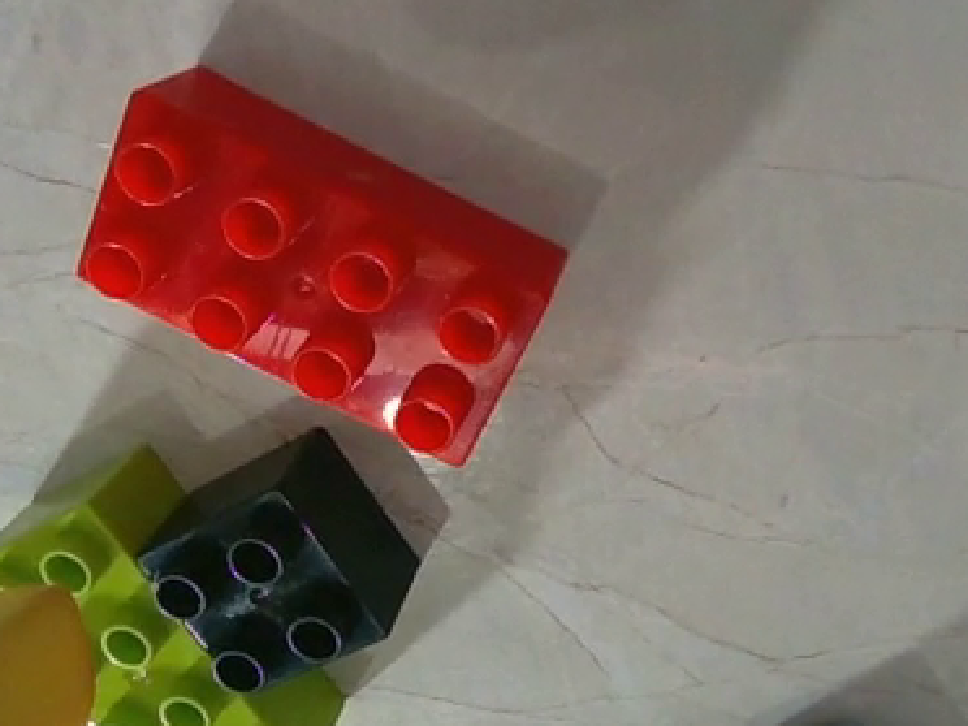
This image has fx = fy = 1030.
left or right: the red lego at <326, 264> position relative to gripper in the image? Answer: left
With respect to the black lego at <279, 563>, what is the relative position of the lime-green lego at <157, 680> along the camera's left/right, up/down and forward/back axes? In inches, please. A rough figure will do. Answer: 1in left, then 1in down, then 1in forward
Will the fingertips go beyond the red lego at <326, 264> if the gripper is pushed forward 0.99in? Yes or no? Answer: no
